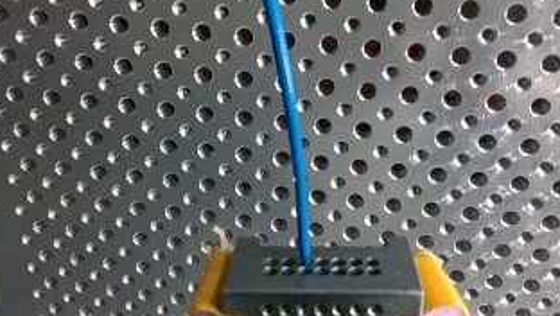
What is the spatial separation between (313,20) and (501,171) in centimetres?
11.8

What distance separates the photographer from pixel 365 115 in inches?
10.40

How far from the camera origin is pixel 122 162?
29.8 centimetres

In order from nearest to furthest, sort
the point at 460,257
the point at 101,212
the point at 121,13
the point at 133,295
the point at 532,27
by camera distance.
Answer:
the point at 532,27 → the point at 121,13 → the point at 460,257 → the point at 101,212 → the point at 133,295

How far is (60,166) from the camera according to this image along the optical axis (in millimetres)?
308

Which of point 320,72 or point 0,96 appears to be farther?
point 0,96

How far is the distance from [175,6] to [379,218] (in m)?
0.15

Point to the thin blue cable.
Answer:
[291,121]

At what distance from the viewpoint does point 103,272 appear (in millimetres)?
331

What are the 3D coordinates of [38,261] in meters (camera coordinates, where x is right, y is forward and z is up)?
(-0.146, 0.336, -0.063)

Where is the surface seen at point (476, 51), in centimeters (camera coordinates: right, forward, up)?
(8.9, 24.3, 4.8)

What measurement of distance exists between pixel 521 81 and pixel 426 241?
9.7 cm

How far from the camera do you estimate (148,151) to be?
29.3 centimetres

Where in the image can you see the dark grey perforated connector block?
(322,277)

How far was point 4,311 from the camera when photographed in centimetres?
35.8

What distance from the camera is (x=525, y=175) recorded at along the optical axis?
0.26 meters

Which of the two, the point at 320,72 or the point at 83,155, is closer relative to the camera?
the point at 320,72

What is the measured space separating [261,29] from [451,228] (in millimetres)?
143

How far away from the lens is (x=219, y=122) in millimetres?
279
